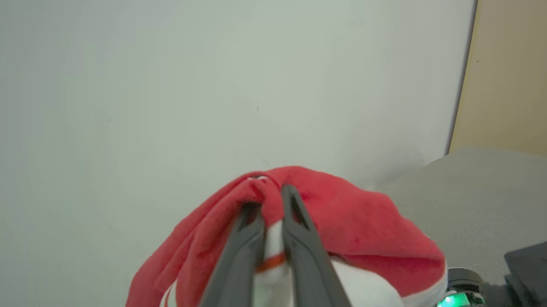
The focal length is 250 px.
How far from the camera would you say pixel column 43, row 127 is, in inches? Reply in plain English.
In this image, the depth of pixel column 43, row 127 is roughly 17.7 in.
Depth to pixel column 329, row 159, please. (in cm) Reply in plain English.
The estimated depth of pixel column 329, row 159 from the camera is 92.2 cm.
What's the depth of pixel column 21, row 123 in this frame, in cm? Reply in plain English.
Looking through the camera, pixel column 21, row 123 is about 43.1 cm away.
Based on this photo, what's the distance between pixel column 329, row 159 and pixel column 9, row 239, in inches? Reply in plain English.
In the real scene, pixel column 329, row 159 and pixel column 9, row 239 are separated by 34.7 in, point to point.
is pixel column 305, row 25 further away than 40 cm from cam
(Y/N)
Y.
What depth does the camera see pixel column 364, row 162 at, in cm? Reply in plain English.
Looking through the camera, pixel column 364, row 162 is about 104.6 cm away.
